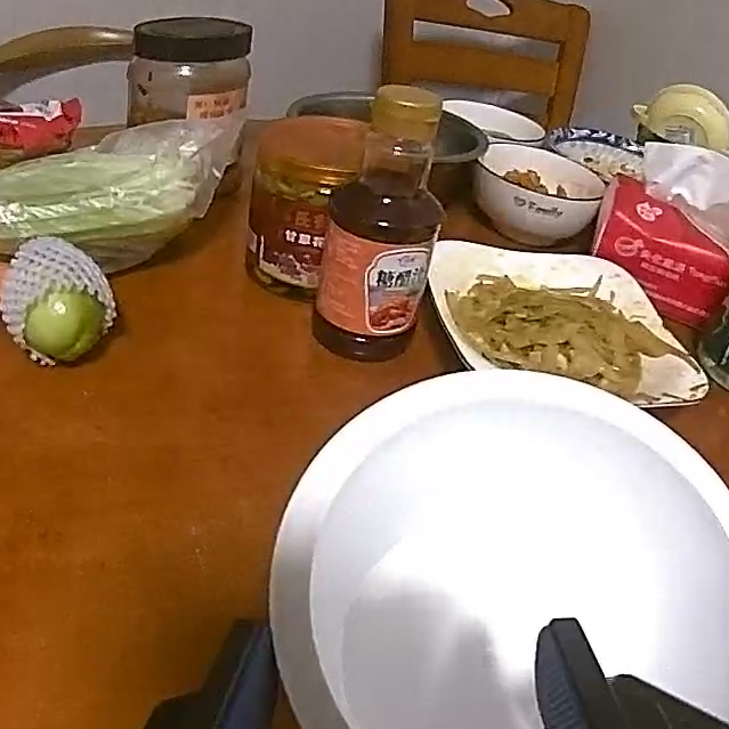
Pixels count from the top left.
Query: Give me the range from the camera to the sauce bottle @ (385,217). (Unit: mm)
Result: roughly 345 millimetres
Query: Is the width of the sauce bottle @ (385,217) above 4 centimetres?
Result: yes
